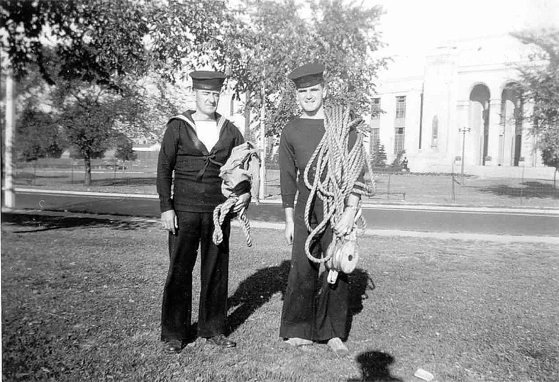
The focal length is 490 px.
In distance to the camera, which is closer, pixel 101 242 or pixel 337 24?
pixel 101 242

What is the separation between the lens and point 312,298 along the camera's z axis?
11.8 feet

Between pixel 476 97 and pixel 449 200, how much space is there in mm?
24934

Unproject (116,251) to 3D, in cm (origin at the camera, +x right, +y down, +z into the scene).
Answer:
(-237, 88, 718)

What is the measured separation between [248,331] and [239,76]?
682 cm

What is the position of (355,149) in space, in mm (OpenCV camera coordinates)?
(532, -292, 3475)

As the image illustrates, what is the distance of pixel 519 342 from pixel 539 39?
20.7ft

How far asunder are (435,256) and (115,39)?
575cm

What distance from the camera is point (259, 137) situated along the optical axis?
13195mm

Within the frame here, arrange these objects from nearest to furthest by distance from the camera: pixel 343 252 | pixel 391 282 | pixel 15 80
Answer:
pixel 343 252
pixel 15 80
pixel 391 282

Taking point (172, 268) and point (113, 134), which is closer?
point (172, 268)

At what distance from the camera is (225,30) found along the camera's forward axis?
30.9 feet

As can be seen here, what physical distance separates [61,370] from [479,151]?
43785mm

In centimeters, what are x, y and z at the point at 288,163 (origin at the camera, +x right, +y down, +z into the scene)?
(7, -20, 362)

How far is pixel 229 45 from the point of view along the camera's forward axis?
9250mm

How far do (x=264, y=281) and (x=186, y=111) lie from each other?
102 inches

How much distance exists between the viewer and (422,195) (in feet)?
68.2

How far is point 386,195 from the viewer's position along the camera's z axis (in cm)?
2025

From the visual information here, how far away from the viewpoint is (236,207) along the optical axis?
11.5ft

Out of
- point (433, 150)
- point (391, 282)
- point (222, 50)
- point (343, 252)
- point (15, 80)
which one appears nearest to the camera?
point (343, 252)

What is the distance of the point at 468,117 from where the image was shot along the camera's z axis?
38.7 m

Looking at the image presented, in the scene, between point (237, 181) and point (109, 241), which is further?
point (109, 241)

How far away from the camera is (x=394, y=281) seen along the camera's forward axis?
5.75 m
